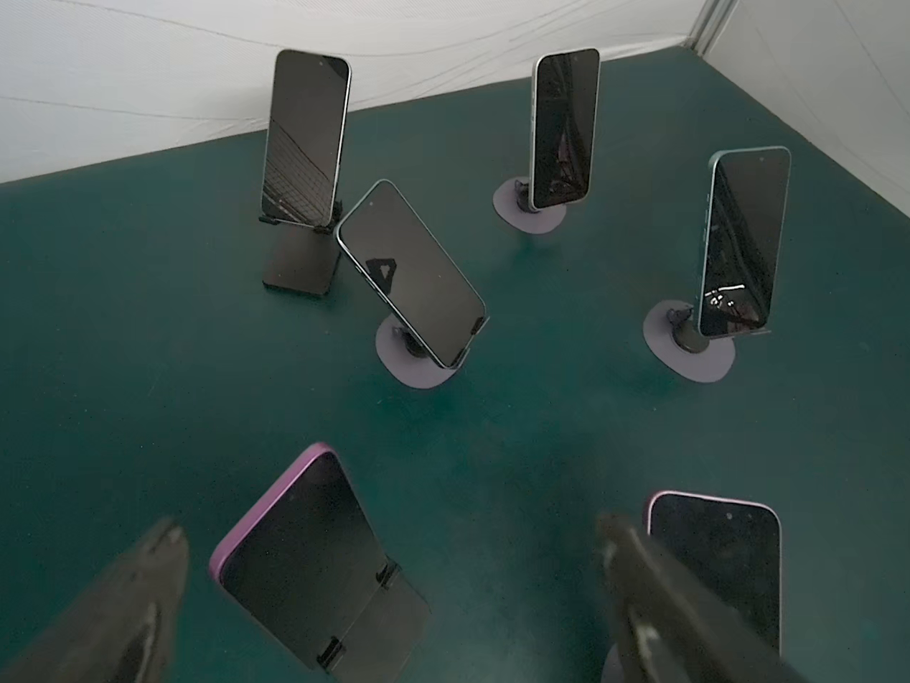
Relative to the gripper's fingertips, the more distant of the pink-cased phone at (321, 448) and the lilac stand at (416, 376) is the lilac stand.
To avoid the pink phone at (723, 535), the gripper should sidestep left.
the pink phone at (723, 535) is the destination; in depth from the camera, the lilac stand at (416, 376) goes closer
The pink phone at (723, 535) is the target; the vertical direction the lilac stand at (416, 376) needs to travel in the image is down.
